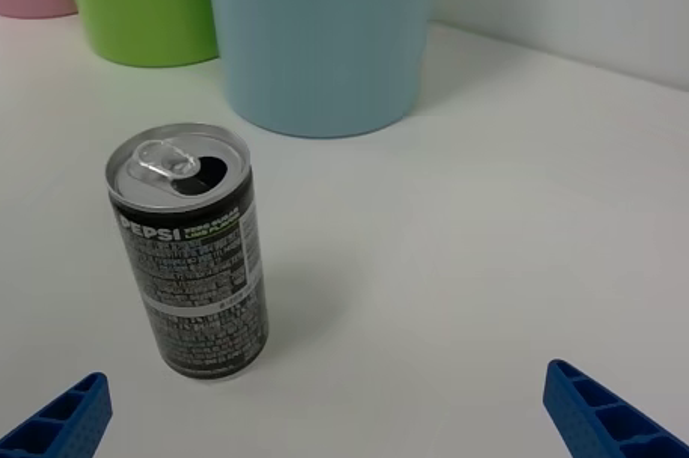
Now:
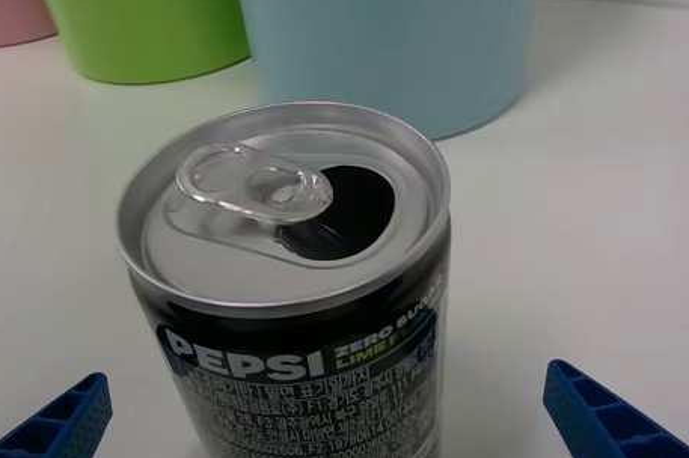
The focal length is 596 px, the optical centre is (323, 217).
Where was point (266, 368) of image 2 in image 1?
[157, 234]
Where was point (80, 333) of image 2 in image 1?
[78, 235]
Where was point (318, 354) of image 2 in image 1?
[177, 230]
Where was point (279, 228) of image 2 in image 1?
[174, 180]
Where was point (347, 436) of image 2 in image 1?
[194, 272]
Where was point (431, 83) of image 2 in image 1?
[335, 98]
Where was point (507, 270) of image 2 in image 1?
[351, 228]
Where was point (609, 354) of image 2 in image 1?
[391, 282]
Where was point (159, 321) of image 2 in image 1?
[117, 212]
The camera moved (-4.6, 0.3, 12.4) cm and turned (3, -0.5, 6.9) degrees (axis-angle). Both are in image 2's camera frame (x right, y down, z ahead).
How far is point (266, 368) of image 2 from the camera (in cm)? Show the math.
Same point in image 1: (157, 234)
Lens distortion: small
Without the rotation = (157, 234) rotated by (-3, 0.5, -6.9) degrees = (167, 285)
Shift in x = 167 - 266 = -99 px
Pixels from centre = 167 - 323 = -156 px
Depth = (focal length × move right - pixels from centre × move ahead) / shift = (596 × (-4.6) - (-156) × 12.4) / (-99) = (-2741.6 - (-1934.4)) / (-99) = -807.2 / (-99) = 8.2 cm
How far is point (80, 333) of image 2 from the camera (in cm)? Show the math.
Same point in image 1: (78, 235)
Lens distortion: small
Without the rotation = (78, 235) rotated by (-3, 0.5, -6.9) degrees = (89, 295)
Shift in y = 295 - 333 = -38 px
Pixels from centre = 295 - 217 = 78 px
Depth = (focal length × move down - pixels from centre × move ahead) / shift = (596 × 0.3 - 78 × 12.4) / (-38) = (178.8 - 967.2) / (-38) = -788.4 / (-38) = 20.7 cm
